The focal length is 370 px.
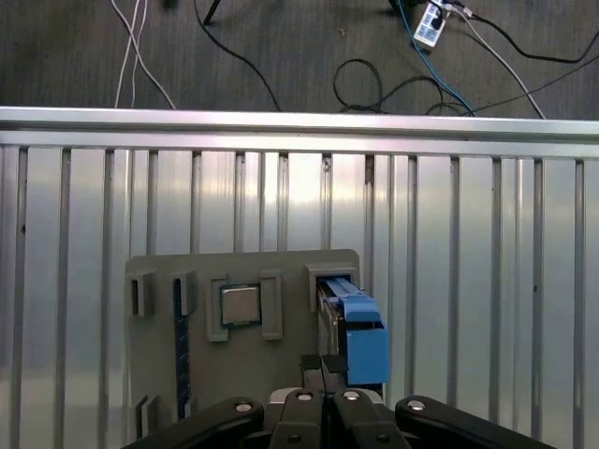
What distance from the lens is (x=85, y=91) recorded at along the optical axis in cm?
118.1

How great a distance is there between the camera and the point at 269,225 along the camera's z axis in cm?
34.1

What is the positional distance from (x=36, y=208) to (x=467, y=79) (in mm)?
1267

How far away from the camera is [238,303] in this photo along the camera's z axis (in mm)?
320

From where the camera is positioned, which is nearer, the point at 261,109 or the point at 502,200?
the point at 502,200

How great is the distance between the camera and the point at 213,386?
0.327 meters

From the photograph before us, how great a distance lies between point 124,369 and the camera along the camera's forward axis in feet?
1.100

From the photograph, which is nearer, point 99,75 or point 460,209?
point 460,209

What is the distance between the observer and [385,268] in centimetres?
34.3

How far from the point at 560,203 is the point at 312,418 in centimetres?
35.7

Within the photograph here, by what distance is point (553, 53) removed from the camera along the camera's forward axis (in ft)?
4.008

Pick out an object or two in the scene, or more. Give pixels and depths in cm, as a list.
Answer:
- holder (244, 267): 32.9 cm
- disk (360, 331): 18.1 cm
- small square silver chip (241, 305): 32.1 cm

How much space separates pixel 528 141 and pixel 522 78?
3.596 feet

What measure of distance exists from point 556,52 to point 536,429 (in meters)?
1.334

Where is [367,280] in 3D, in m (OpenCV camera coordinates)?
(0.065, 0.048, 0.345)

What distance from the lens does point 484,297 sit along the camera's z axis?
344mm

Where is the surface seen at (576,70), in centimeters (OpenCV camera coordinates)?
(92.8, -52.6, 122.2)

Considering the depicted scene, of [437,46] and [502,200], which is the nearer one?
[502,200]
